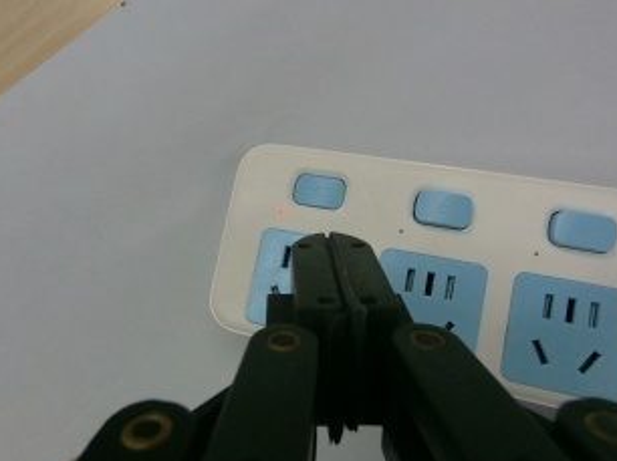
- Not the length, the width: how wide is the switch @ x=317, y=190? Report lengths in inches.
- 0.5 in wide.
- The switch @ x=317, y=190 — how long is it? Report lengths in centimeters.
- My estimate is 1.9 cm.
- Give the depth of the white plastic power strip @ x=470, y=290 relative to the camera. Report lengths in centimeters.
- Maybe 13.9 cm.
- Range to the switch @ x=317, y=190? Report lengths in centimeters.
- 15.5 cm.
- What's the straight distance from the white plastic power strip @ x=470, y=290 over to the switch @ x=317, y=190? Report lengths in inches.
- I get 2.4 in.
